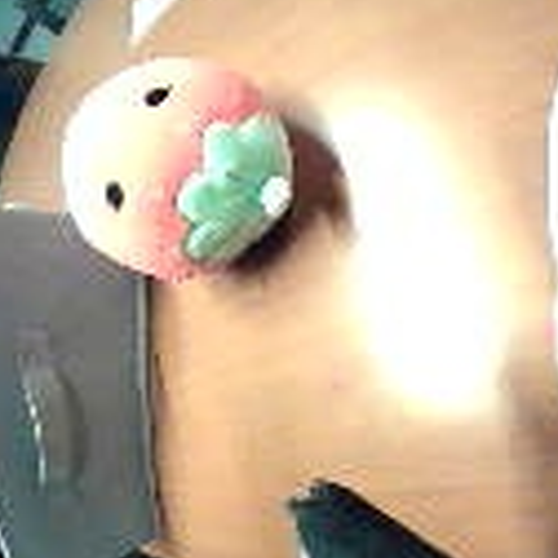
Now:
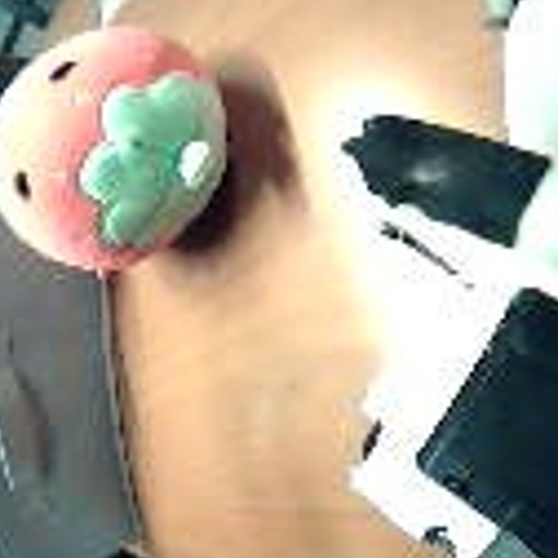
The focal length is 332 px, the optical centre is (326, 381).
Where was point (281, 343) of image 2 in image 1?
[329, 351]
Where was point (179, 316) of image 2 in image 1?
[222, 326]
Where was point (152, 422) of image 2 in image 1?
[185, 426]
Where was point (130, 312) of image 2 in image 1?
[170, 318]
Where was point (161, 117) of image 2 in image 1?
[250, 153]
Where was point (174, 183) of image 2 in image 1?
[255, 211]
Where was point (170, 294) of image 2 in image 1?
[215, 305]
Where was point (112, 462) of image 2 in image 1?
[140, 464]
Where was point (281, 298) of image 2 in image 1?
[331, 313]
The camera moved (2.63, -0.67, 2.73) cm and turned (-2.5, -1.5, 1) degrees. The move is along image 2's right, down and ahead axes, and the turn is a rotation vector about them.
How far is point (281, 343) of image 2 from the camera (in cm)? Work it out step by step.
Match in image 1: (329, 351)
Lens distortion: small
Corrected for the turn = (329, 351) rotated by (2.5, 1.5, -1) degrees = (337, 336)
Parallax in x = 337 - 281 = 56 px
Pixels from centre = 337 - 326 = 11 px
Depth = (focal length * move right - pixels from centre * move ahead) / parallax = (332 * 2.63 - 11 * 2.73) / 56 = (873.16 - 30.03) / 56 = 843.13 / 56 = 15.1 cm
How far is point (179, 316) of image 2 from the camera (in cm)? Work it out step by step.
Match in image 1: (222, 326)
Lens distortion: too large to triangulate
Depth ≈ 18.6 cm
